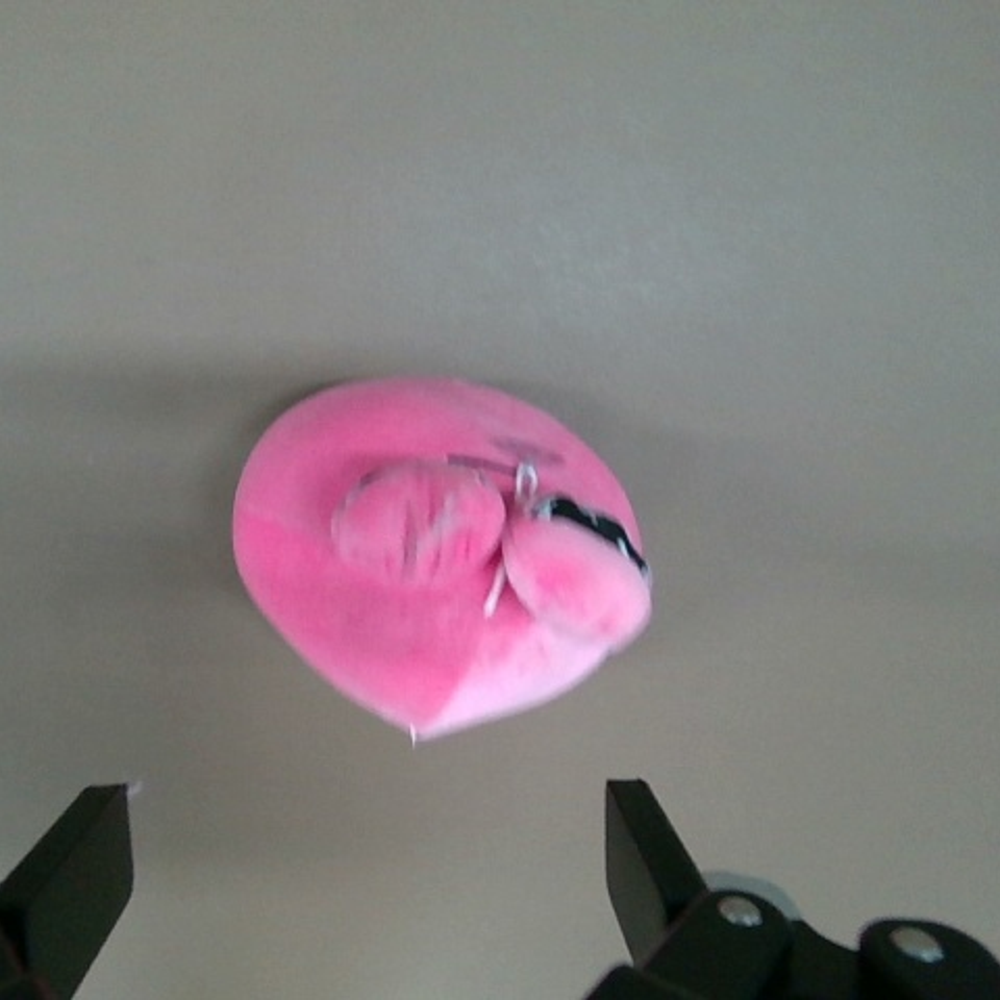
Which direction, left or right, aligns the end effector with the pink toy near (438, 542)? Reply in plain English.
The side of the gripper that the pink toy near (438, 542) is on is the right.
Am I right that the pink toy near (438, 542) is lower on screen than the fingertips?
No.
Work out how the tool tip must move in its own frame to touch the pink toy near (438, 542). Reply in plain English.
The fingertips will meet the pink toy near (438, 542) after a gripper-frame move of 0.017 m right, 0.035 m up and 0.103 m forward.
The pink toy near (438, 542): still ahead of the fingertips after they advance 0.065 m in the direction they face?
Yes.
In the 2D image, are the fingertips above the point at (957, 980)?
Yes.
